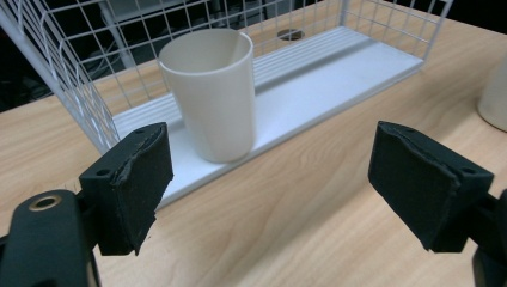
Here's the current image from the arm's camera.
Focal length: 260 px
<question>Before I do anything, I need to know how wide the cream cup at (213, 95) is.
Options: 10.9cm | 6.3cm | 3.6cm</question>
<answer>6.3cm</answer>
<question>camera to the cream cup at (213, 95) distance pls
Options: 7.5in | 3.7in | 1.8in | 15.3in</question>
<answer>7.5in</answer>
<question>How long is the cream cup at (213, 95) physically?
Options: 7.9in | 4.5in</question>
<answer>4.5in</answer>
